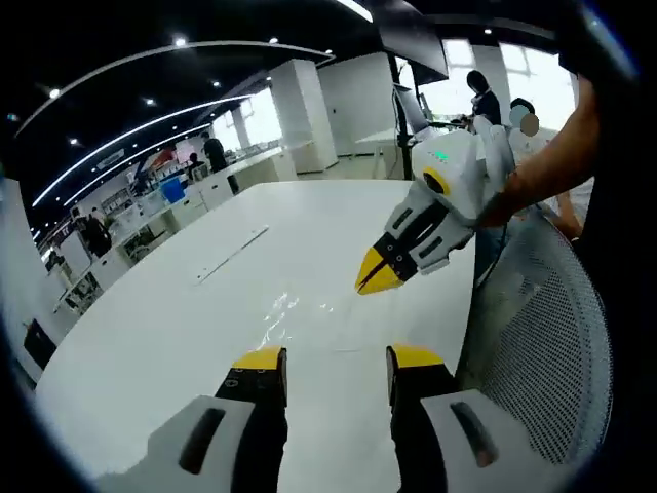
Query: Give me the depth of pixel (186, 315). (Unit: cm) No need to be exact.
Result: Approx. 39 cm
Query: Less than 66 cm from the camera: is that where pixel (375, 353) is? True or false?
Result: True
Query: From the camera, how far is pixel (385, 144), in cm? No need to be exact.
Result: Approx. 213 cm
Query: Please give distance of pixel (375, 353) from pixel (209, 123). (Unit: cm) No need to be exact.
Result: Approx. 778 cm
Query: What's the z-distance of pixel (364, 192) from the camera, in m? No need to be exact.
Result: Approx. 0.77 m
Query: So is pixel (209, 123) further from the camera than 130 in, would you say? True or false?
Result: True
